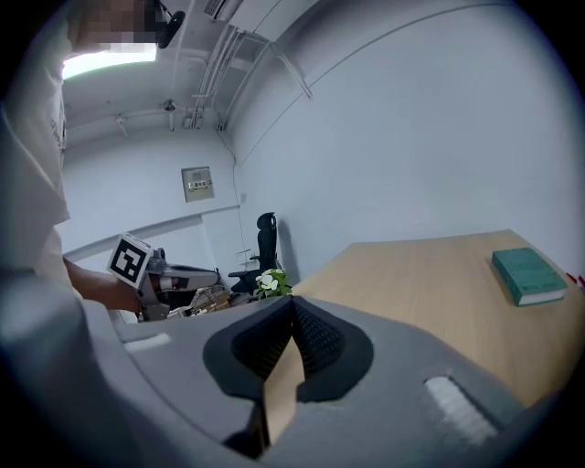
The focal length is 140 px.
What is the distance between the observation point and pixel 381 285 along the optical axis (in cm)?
40.0

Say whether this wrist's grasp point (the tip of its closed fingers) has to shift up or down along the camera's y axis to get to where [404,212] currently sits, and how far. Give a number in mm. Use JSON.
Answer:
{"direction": "up", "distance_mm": 165}

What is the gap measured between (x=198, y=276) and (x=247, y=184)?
1.986m

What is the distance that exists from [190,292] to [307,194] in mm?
1152

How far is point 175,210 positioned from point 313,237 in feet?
6.285

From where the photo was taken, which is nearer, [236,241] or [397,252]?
[397,252]

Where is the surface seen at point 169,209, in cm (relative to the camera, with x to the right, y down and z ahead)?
(-172.3, -30.2, 157.4)

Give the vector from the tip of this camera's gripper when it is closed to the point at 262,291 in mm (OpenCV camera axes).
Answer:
(-82, 130, 294)

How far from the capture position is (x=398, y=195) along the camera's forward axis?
0.694 metres

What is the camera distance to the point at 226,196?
2.077 metres

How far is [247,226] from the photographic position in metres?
2.242

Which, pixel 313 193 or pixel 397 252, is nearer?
pixel 397 252

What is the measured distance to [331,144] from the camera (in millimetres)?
918

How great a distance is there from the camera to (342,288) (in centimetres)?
46.4

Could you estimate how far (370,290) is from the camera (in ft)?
1.309

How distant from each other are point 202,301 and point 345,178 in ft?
7.142

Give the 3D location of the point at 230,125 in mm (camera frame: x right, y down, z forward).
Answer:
(-1049, -1811, 1934)

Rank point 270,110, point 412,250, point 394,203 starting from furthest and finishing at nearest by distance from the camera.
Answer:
point 270,110
point 394,203
point 412,250

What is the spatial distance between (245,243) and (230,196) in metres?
0.819

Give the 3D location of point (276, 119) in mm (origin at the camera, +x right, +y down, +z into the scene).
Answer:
(-163, -1173, 1222)

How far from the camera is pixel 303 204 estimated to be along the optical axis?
4.194 ft

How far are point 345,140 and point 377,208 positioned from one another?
1.717 ft

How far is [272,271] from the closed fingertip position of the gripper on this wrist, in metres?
0.353

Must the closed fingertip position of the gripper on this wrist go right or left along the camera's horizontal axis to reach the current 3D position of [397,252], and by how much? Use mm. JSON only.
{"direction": "right", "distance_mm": 523}

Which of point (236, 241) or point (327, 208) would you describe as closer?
point (327, 208)

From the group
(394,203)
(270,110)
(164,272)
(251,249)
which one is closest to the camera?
(164,272)

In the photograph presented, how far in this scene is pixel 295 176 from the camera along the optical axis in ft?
4.142
